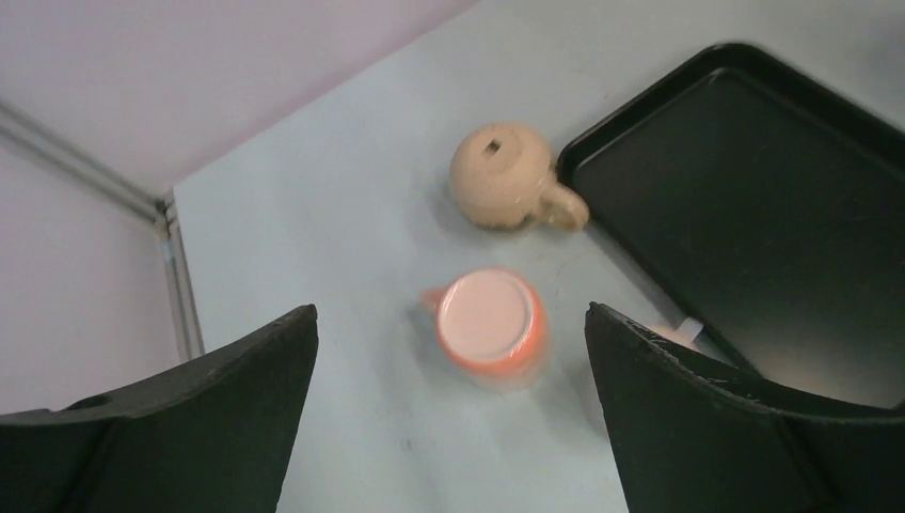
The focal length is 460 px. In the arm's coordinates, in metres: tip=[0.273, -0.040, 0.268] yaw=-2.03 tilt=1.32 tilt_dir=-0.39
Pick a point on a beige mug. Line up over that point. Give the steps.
Beige mug: pixel (510, 195)
Spot straight below the gripper: (542, 413)
Gap right in the image ~ -0.006 m
Gap up in the image ~ 0.169 m
Image right, in the arm's axes = (cos(yaw), sin(yaw)) = (cos(-2.03), sin(-2.03)) = (-0.443, -0.896)
Image up, in the arm's axes = (-sin(yaw), cos(yaw)) = (0.896, -0.443)
Move = gap right * image right + gap up * image up = -0.006 * (-0.443, -0.896) + 0.169 * (0.896, -0.443) = (0.154, -0.069) m
Target = tip + move = (0.273, -0.040) + (0.154, -0.069) = (0.427, -0.109) m
Distance to move = sqrt(0.154**2 + (-0.069)**2) = 0.169 m
Lined up before the move (within 0.02 m)? 0.169 >= 0.02, so no
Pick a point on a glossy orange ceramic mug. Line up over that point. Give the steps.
Glossy orange ceramic mug: pixel (485, 307)
Spot straight below the gripper: (542, 413)
Gap right in the image ~ -0.027 m
Gap up in the image ~ 0.067 m
Image right, in the arm's axes = (cos(yaw), sin(yaw)) = (cos(-2.03), sin(-2.03)) = (-0.443, -0.896)
Image up, in the arm's axes = (-sin(yaw), cos(yaw)) = (0.896, -0.443)
Move = gap right * image right + gap up * image up = -0.027 * (-0.443, -0.896) + 0.067 * (0.896, -0.443) = (0.072, -0.005) m
Target = tip + move = (0.273, -0.040) + (0.072, -0.005) = (0.345, -0.045) m
Distance to move = sqrt(0.072**2 + (-0.005)**2) = 0.072 m
Lined up before the move (within 0.02 m)? 0.072 >= 0.02, so no
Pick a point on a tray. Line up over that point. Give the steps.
Tray: pixel (736, 175)
Spot straight below the gripper: (542, 413)
Gap right in the image ~ 0.196 m
Gap up in the image ~ 0.203 m
Image right, in the arm's axes = (cos(yaw), sin(yaw)) = (cos(-2.03), sin(-2.03)) = (-0.443, -0.896)
Image up, in the arm's axes = (-sin(yaw), cos(yaw)) = (0.896, -0.443)
Move = gap right * image right + gap up * image up = 0.196 * (-0.443, -0.896) + 0.203 * (0.896, -0.443) = (0.095, -0.266) m
Target = tip + move = (0.273, -0.040) + (0.095, -0.266) = (0.368, -0.306) m
Distance to move = sqrt(0.095**2 + (-0.266)**2) = 0.282 m
Lined up before the move (within 0.02 m)? 0.282 >= 0.02, so no
